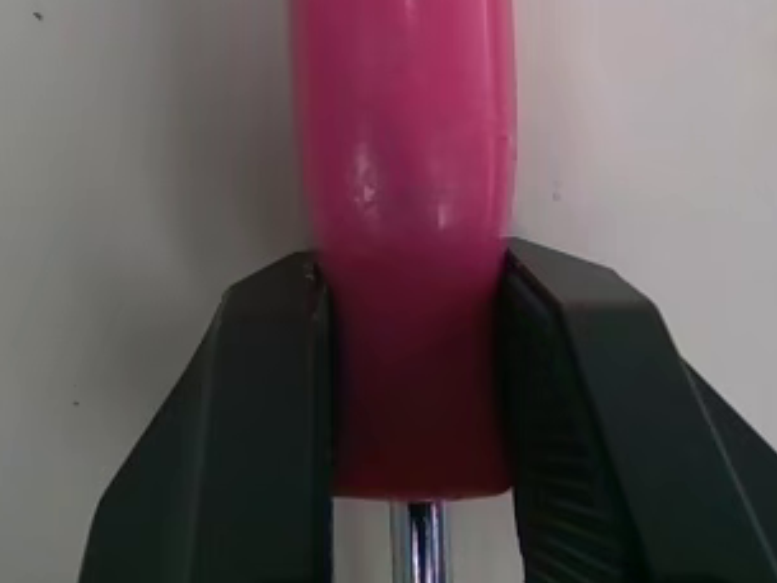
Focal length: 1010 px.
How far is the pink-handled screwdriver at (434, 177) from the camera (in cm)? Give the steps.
Physical span ≈ 1.8 cm
Endpoints: (306, 183), (509, 175)
Span in the image = sqrt((509 - 306)^2 + (183 - 175)^2) = 203 px
Distance from the camera = focal length * physical span / span in the image = 1010 * 1.8 / 203 = 9.0 cm
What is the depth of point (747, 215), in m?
0.109
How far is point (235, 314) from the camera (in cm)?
7.9
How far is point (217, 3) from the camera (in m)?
0.109
